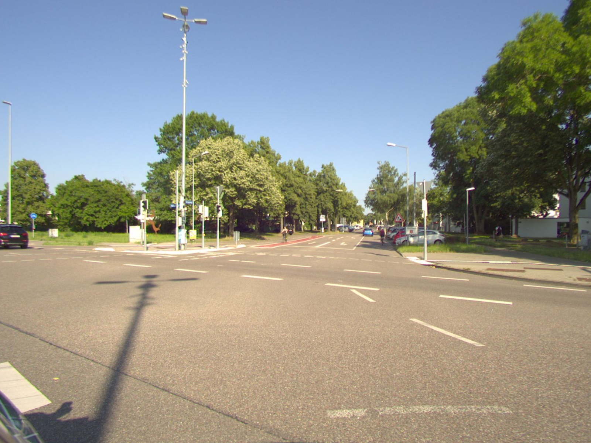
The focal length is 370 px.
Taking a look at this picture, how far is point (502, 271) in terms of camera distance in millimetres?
13466

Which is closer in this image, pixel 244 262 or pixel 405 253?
pixel 244 262

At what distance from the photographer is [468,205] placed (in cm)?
5933

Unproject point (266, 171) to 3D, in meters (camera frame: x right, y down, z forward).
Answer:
(-3.28, -5.64, 42.38)

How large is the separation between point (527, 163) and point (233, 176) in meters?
28.3

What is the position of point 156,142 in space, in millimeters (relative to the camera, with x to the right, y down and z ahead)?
(-23289, -12814, 61306)

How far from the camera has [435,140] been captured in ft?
189

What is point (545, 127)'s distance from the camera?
105ft

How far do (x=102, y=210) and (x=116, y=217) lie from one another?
270 cm

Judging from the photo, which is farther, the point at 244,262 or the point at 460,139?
the point at 460,139

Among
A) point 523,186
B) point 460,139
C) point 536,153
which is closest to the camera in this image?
point 536,153

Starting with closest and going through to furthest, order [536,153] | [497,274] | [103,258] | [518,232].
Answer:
[497,274]
[103,258]
[536,153]
[518,232]

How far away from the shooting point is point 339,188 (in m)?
75.0

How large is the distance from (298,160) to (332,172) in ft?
31.6

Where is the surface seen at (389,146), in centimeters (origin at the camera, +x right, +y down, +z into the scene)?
(811, -631, 3168)

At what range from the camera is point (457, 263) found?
17156 mm

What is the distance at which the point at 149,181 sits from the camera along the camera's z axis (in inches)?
2492

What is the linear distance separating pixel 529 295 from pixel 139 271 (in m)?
11.5

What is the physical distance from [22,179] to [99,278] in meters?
83.3

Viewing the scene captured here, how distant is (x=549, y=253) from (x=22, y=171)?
9164 centimetres

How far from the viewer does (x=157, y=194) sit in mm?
63681

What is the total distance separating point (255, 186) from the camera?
40.2 meters

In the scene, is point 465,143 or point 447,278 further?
point 465,143
